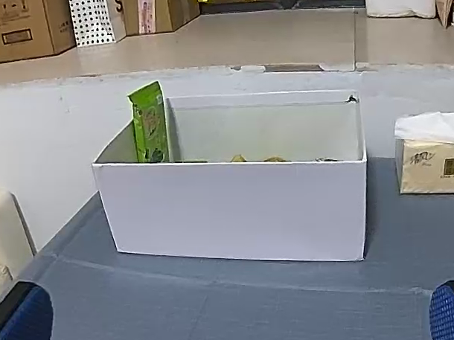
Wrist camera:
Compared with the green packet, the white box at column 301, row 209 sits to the right in the photo.
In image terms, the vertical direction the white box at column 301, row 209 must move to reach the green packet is up.
